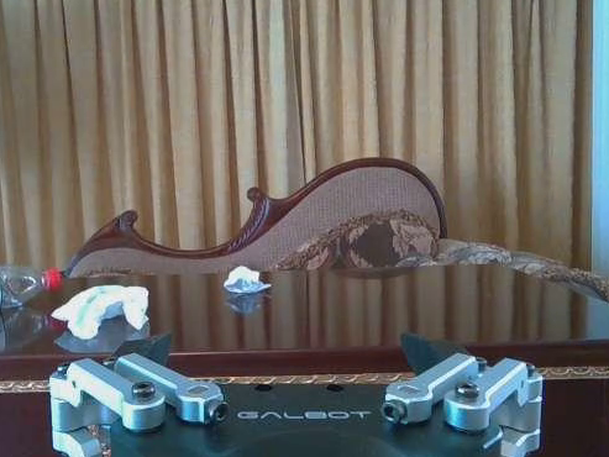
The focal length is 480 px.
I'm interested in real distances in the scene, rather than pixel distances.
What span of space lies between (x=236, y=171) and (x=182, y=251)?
0.665m

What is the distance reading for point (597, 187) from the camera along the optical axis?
226.2cm

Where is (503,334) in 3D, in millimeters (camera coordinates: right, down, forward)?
(211, 113, 532)

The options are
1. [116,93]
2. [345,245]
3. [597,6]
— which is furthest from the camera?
[116,93]

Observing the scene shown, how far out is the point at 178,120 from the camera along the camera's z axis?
8.312 ft

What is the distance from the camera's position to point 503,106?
2611 mm

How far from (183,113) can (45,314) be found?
2.069m

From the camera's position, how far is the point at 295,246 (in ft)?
6.627

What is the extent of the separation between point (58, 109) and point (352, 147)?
1599 millimetres

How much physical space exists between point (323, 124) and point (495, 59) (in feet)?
3.145

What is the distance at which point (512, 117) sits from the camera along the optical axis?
2.599 m

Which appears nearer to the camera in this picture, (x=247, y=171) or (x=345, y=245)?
(x=345, y=245)

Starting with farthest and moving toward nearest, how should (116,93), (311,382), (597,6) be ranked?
(116,93), (597,6), (311,382)

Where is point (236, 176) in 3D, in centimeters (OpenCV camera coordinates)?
(-36.5, -28.2, 257.2)

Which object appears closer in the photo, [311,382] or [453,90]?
[311,382]

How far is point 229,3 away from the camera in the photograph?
2.495 m

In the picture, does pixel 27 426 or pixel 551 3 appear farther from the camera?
pixel 551 3

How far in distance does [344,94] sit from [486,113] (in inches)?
29.99

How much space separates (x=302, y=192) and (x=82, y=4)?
1.593m

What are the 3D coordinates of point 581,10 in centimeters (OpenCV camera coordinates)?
(142.0, -112.6, 260.6)

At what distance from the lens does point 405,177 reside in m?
2.082

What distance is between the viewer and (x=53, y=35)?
8.067 ft

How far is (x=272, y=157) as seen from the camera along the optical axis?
8.341ft
